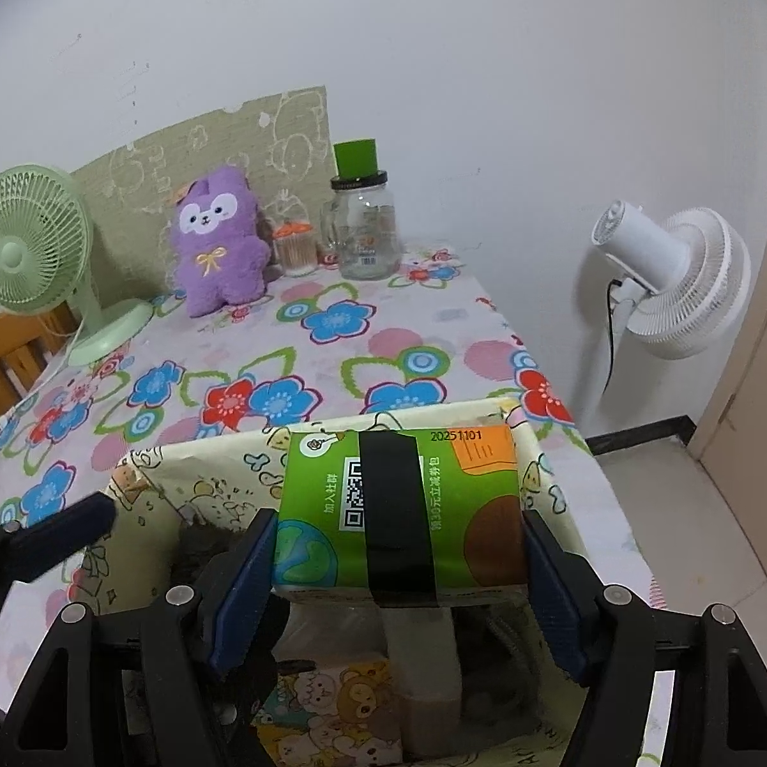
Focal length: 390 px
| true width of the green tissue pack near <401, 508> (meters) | 0.068 |
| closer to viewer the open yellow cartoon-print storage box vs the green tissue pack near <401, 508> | green tissue pack |
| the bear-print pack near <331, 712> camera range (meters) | 0.114 |
